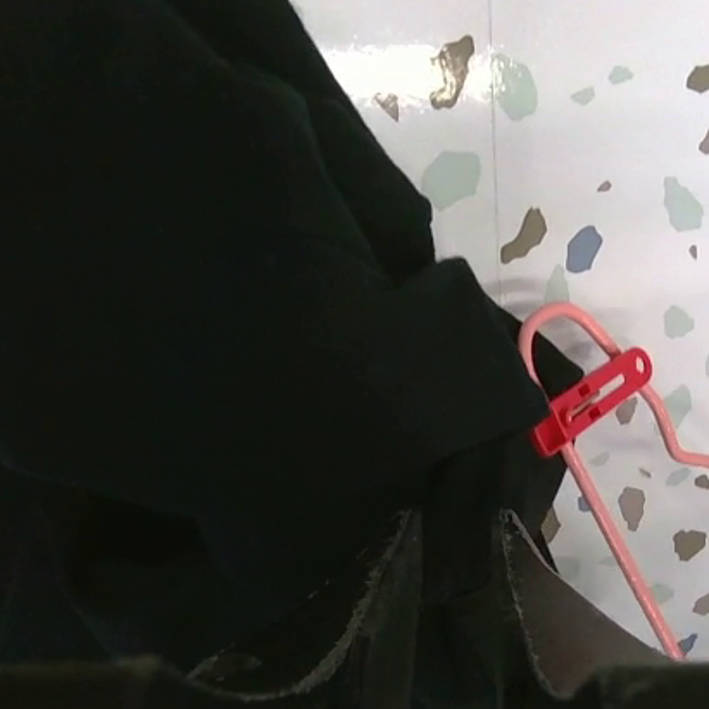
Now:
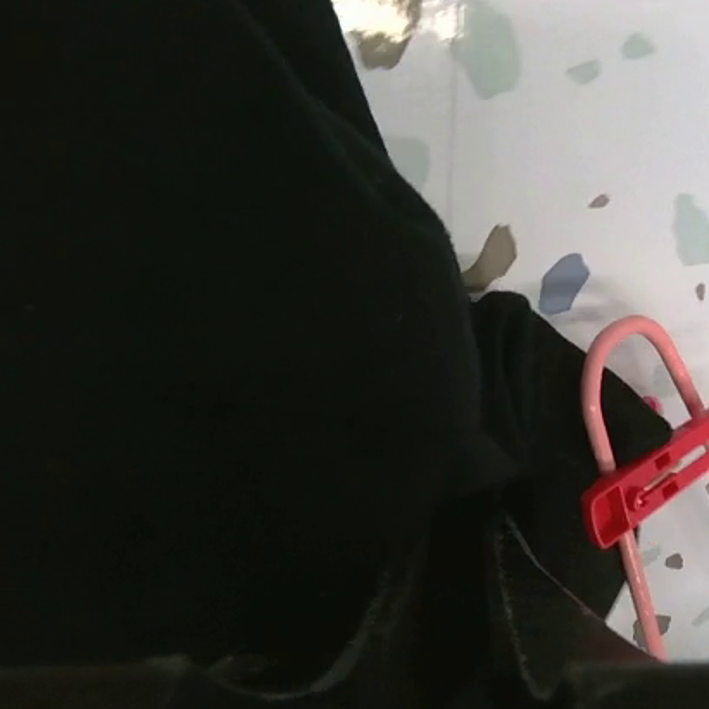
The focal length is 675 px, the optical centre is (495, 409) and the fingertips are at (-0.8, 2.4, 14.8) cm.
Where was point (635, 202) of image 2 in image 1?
[632, 185]
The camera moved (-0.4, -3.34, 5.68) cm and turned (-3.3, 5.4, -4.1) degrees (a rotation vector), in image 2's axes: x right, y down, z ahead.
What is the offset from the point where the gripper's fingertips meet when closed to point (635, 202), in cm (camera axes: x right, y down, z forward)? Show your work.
In image 1: (632, 185)
Lens distortion: small
Without the rotation = (632, 185) rotated by (3.3, -5.4, 4.1) degrees = (586, 153)
Parallax in x = 586 - 635 = -49 px
Pixels from centre = 586 - 495 = 91 px
Depth = (focal length * move right - pixels from centre * move ahead) / parallax = (675 * (-0.4) - 91 * 5.68) / (-49) = (-270 - 516.88) / (-49) = -786.88 / (-49) = 16.1 cm
Right of the camera = (x - centre x) * depth / focal length = (635 - 495) * 16.1 / 675 = 3.3 cm
Down from the camera = (y - centre y) * depth / focal length = (202 - 409) * 16.1 / 675 = -4.9 cm
From the fingertips = (right, down, depth) - fingertips = (3.3, -4.9, 16.1) - (-0.8, 2.4, 14.8) = (4.1, -7.3, 1.3) cm
Would closing now pinch that exact spot? no
